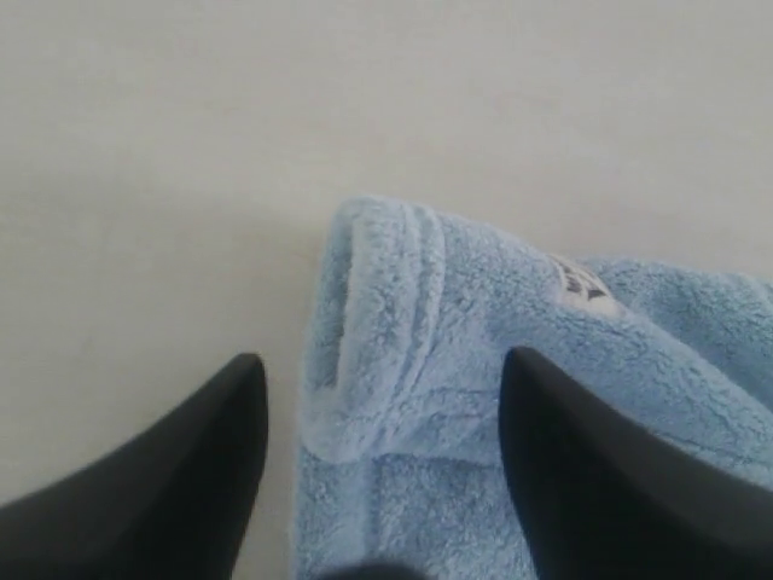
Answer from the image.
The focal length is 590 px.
Q: left or right: the small white label near (581, 285) position relative to gripper in the image?
A: Right
Q: Across the image, toward the towel near (411, 411), which way does the small white label near (581, 285) need to go? Left or right?
A: Left
Q: which vertical way in the frame should the gripper move to stay clear of the small white label near (581, 285)?
A: Down
Q: Where is the towel near (411, 411) vertically in the frame compared to the small white label near (581, 285), up or down?
A: Down
